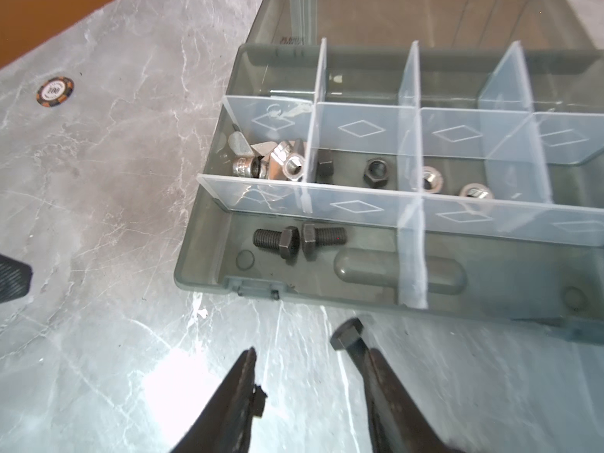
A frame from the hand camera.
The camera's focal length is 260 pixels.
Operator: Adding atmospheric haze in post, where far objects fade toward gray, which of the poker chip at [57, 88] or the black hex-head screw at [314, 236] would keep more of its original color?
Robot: the black hex-head screw
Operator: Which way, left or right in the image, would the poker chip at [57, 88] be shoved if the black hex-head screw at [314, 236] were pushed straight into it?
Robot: left
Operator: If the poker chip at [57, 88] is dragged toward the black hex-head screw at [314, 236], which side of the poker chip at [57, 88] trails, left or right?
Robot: left
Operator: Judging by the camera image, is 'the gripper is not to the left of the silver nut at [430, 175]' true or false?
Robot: false
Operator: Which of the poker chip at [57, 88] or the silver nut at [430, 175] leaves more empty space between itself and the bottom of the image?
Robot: the poker chip
